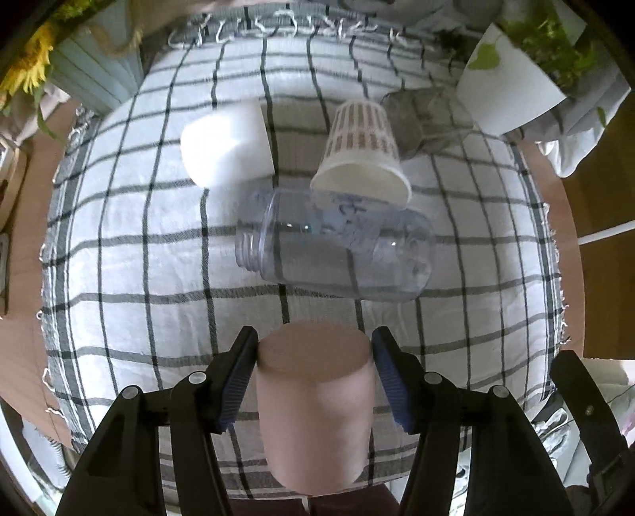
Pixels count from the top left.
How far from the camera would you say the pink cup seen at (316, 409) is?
Relative to the camera, the pink cup seen at (316, 409) sits at a depth of 0.097 m.
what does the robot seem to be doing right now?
it seems to be gripping or about to grip a pink cup on a cloth-covered table.
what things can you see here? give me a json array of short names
["pink cup", "clear plastic jar", "white cup", "white cup with slots", "clear glass", "checked cloth", "table", "plant in white pot", "yellow flower", "black gripper"]
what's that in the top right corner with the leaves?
a green plant in a white pot
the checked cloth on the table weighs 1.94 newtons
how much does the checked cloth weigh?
the checked cloth weighs 1.94 newtons.
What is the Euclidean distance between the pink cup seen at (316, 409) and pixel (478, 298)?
The straight-line distance between the pink cup seen at (316, 409) and pixel (478, 298) is 0.207 m.
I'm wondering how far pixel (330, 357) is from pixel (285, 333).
The estimated distance from pixel (330, 357) to pixel (285, 333) is 0.027 m.
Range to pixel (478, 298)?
The range from the camera to pixel (478, 298) is 0.212 m.
